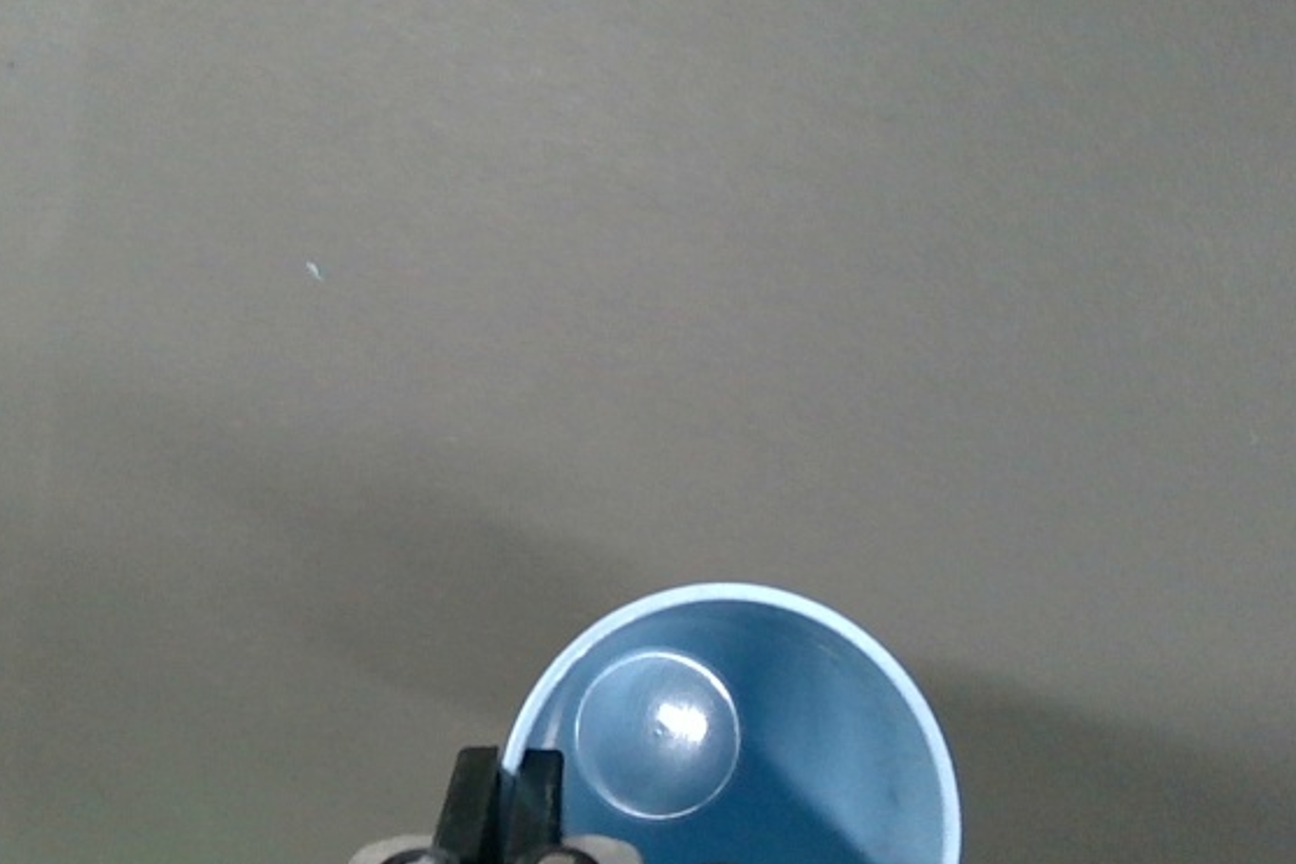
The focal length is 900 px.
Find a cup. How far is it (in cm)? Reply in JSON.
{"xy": [749, 758], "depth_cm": 22.0}
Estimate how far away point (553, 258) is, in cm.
33.6
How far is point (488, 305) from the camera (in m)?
0.347
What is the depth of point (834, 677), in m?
0.178
